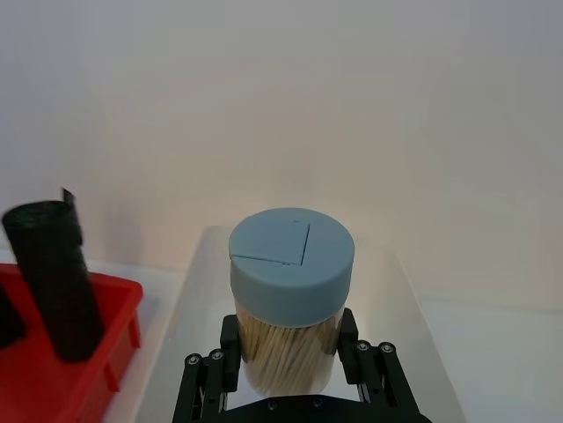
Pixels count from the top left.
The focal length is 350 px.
If I drew a straight line from the cotton swab tub at <290, 295> to pixel <304, 373>, how long would it be? Report lengths in centimeters. No need to be exact.
about 5 centimeters
Which is the far one, the cotton swab tub at <290, 295> or pixel <133, 39>?
pixel <133, 39>
Let me know whether pixel <434, 94> is farther from the camera than 70 centimeters. Write 1 for yes and 0 for no.
0
Where along the depth axis is pixel <316, 368>, counting from the camera? Report lengths in centimeters. No need to be exact.
about 14 centimeters
Give the depth of pixel <244, 338> relative to the camera. Report lengths in centimeters. No need to be exact.
about 14 centimeters
